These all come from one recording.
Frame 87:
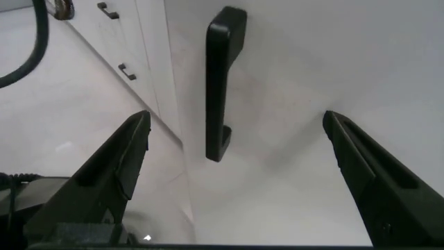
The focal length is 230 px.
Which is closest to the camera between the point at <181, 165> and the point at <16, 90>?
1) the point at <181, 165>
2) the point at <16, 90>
1) the point at <181, 165>
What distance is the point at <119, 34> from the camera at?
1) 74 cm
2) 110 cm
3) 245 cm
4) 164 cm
1) 74 cm
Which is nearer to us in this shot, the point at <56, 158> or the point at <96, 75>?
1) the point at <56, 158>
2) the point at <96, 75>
1) the point at <56, 158>
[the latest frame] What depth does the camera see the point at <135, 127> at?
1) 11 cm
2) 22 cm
1) 11 cm
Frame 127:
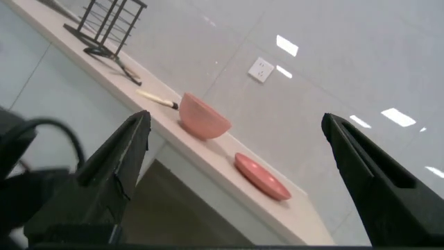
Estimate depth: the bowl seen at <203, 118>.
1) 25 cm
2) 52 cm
2) 52 cm
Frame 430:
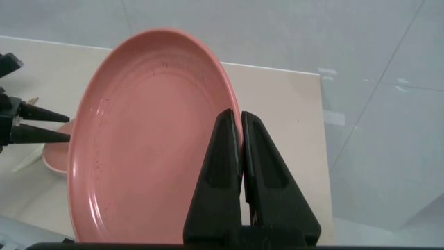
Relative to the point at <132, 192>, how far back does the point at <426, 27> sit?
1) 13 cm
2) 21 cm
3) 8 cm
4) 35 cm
4) 35 cm
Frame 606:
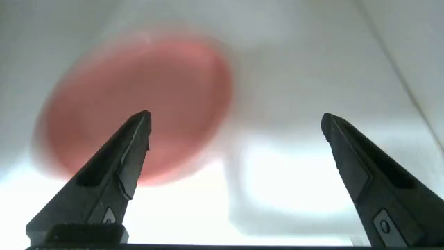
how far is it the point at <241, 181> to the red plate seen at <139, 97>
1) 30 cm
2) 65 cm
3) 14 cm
3) 14 cm
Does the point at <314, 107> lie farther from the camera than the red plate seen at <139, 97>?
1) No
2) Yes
1) No
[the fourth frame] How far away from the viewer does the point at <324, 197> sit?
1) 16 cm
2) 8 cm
1) 16 cm
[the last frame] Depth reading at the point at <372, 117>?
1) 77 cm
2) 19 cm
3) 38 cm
2) 19 cm
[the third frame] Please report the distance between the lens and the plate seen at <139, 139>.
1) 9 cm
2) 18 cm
2) 18 cm
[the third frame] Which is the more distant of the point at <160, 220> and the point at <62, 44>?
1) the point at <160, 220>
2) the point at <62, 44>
2) the point at <62, 44>
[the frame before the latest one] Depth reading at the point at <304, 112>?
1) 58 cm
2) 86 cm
1) 58 cm
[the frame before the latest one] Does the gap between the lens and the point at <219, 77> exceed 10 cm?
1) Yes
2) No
1) Yes
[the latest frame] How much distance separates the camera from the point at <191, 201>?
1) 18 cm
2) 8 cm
1) 18 cm
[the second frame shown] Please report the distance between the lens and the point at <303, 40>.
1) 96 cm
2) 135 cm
1) 96 cm
